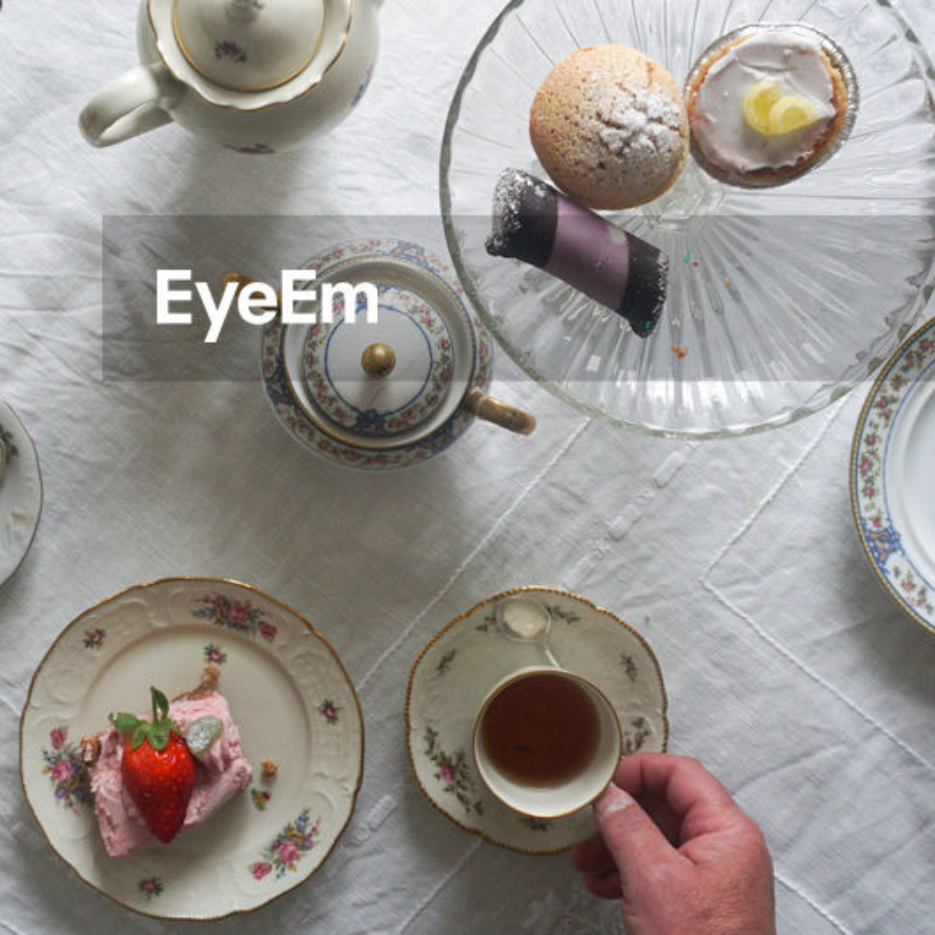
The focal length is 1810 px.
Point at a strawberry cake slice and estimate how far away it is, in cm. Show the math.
Position in the image: (205, 775)
Edge pixels: (96, 824), (233, 720)
Apparent size = sqrt((233 - 96)^2 + (824 - 720)^2) = 172 px
Physical size ≈ 8.8 cm
Distance from the camera = focal length * physical size / apparent size = 1810 * 8.8 / 172 = 92.6 cm
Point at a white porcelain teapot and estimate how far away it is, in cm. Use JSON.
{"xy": [256, 29], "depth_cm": 81.1}
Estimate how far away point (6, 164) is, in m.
0.962
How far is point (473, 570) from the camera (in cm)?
96.7
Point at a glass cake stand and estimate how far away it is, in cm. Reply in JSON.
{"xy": [722, 242], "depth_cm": 89.7}
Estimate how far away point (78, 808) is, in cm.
94.3
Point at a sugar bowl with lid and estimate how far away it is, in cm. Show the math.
Position in the image: (383, 362)
Edge pixels: (277, 318), (531, 429)
Apparent size = sqrt((531 - 277)^2 + (429 - 318)^2) = 277 px
Physical size ≈ 13.9 cm
Distance from the camera = focal length * physical size / apparent size = 1810 * 13.9 / 277 = 90.8 cm
